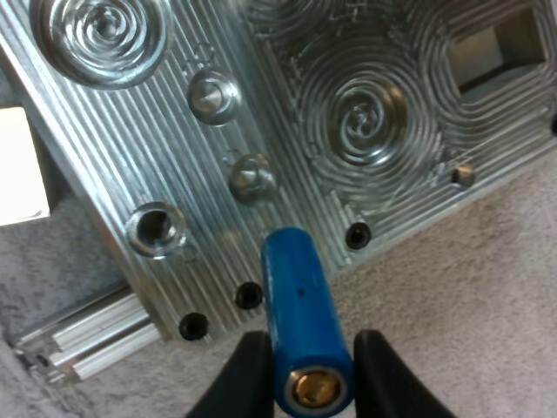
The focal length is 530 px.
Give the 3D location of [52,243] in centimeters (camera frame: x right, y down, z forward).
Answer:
(-9.7, 1.1, 22.3)

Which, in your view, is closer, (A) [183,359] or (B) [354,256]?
(B) [354,256]

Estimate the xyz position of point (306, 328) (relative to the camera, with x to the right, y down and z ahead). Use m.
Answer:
(0.004, 0.022, 0.104)

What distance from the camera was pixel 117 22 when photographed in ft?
0.540

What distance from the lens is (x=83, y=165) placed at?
0.546ft

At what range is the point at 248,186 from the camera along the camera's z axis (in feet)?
0.599

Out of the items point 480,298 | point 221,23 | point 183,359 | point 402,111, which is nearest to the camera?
point 221,23

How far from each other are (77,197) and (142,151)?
0.083 feet

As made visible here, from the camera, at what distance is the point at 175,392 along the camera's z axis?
0.826 ft

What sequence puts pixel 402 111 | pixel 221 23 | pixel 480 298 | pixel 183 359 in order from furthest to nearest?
pixel 480 298 → pixel 183 359 → pixel 402 111 → pixel 221 23

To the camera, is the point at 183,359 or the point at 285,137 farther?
the point at 183,359

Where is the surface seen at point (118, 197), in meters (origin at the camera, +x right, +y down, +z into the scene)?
(-0.054, -0.006, 0.171)

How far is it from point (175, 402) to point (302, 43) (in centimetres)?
17.4

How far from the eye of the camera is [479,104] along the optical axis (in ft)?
0.659

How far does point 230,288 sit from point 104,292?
73 millimetres

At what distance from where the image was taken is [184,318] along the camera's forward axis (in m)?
0.185

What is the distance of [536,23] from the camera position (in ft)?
0.662

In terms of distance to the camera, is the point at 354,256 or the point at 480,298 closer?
the point at 354,256

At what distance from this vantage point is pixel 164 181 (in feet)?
0.571

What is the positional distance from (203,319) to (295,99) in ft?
0.272

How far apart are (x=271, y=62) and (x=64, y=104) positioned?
6.6cm

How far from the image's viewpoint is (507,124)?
20.7 cm

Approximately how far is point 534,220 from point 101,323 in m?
0.227
